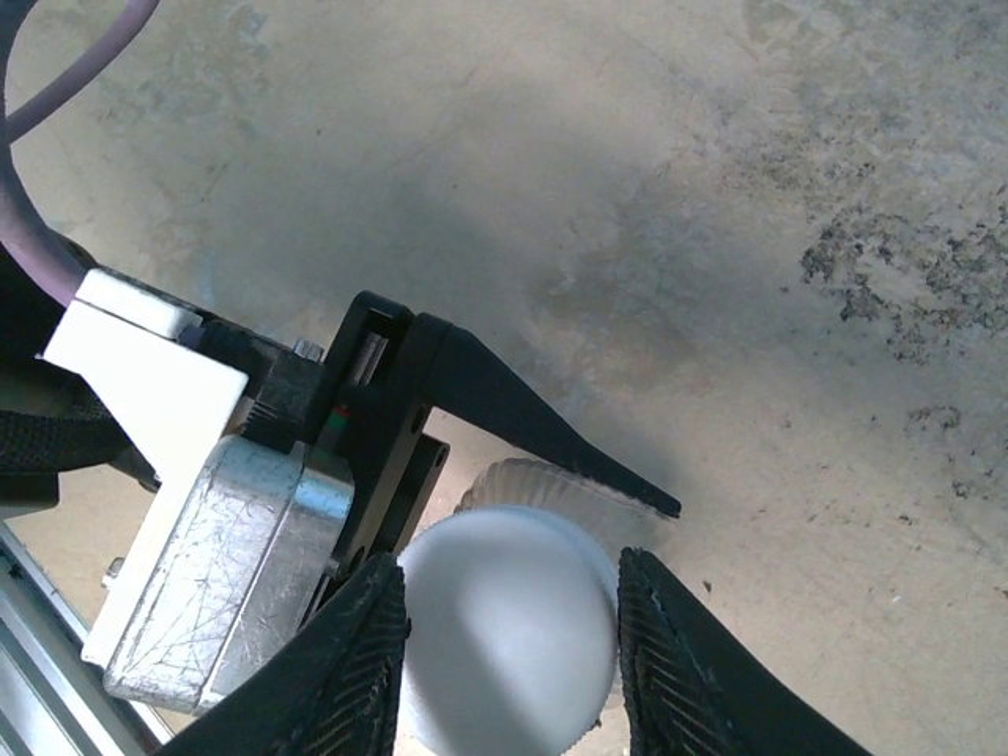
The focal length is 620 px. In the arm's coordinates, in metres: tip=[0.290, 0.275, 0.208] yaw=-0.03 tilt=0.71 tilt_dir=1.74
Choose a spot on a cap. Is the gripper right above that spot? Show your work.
Cap: pixel (504, 638)
Where the gripper would land: (521, 579)
Error right in the picture ≈ -0.003 m
Error up in the picture ≈ -0.009 m
Picture right, in the arm's axes = (cos(yaw), sin(yaw)) = (cos(-0.03), sin(-0.03)) = (1.000, -0.030)
Picture up, in the arm's axes = (-sin(yaw), cos(yaw)) = (0.030, 1.000)
Move = error right × picture right + error up × picture up = -0.003 × (1.000, -0.030) + (-0.009) × (0.030, 1.000) = (-0.003, -0.009) m
New position = tip + move = (0.290, 0.275) + (-0.003, -0.009) = (0.287, 0.266) m
Distance to move = √((-0.003)² + (-0.009)²) = 0.009 m
Lined up (within 0.02 m)? 0.009 < 0.02, so yes
